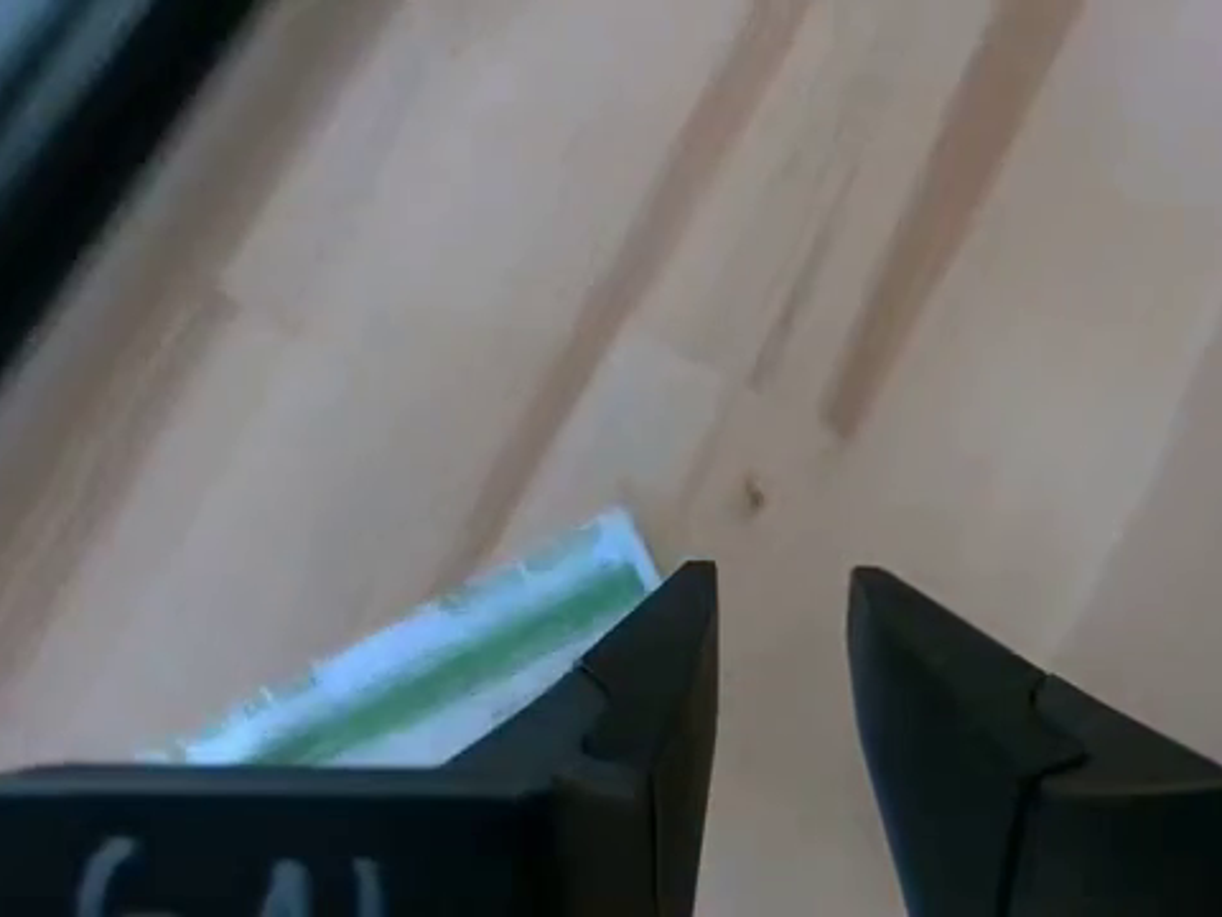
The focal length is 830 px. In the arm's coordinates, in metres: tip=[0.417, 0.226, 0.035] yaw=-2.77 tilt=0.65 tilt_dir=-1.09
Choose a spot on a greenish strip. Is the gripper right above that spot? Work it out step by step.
Greenish strip: pixel (568, 584)
Where the gripper would land: (797, 621)
Offset right in the picture ≈ -0.034 m
Offset up in the picture ≈ 0.006 m
Picture right, in the arm's axes = (cos(yaw), sin(yaw)) = (cos(-2.77), sin(-2.77)) = (-0.932, -0.363)
Picture up, in the arm's axes = (-sin(yaw), cos(yaw)) = (0.363, -0.932)
Move = offset right × picture right + offset up × picture up = -0.034 × (-0.932, -0.363) + 0.006 × (0.363, -0.932) = (0.034, 0.007) m
Target = tip + move = (0.417, 0.226) + (0.034, 0.007) = (0.451, 0.233) m
Distance to move = √(0.034² + 0.007²) = 0.035 m
Lined up (within 0.02 m)? 0.035 ≥ 0.02, so no
